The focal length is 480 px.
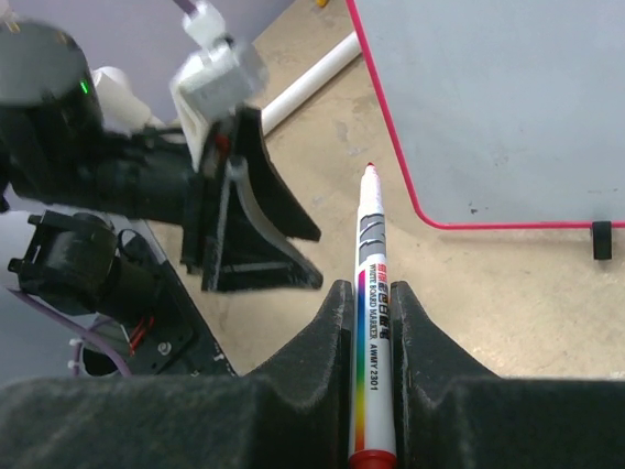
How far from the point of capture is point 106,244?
19.79 inches

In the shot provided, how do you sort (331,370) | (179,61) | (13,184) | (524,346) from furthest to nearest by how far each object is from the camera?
1. (179,61)
2. (524,346)
3. (13,184)
4. (331,370)

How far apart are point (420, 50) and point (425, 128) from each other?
0.06m

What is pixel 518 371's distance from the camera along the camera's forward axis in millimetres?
346

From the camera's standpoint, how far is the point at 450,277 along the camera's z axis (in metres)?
0.41

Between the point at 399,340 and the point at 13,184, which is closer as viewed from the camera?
the point at 399,340

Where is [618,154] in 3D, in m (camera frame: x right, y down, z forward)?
(0.210, -0.055, 0.301)

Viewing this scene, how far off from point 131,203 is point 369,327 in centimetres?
24.7

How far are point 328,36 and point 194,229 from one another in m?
0.44

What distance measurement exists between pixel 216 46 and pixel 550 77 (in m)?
0.21

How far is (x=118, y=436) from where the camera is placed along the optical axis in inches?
1.34

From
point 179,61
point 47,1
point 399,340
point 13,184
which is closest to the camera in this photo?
point 399,340

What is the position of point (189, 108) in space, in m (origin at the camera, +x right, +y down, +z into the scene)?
(-0.067, -0.070, 0.280)

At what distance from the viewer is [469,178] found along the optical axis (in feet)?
1.22

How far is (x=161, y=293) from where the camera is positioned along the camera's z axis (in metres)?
0.57

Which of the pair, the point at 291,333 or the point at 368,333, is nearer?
the point at 368,333

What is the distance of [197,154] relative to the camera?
0.30m

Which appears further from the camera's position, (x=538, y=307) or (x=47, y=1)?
(x=47, y=1)

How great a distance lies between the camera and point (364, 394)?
10.2 centimetres

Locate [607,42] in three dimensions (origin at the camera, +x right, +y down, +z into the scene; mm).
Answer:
(175, -115, 262)

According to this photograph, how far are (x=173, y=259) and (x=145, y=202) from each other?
0.980 feet

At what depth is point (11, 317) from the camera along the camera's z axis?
72.5 cm

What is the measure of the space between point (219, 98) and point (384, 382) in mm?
214
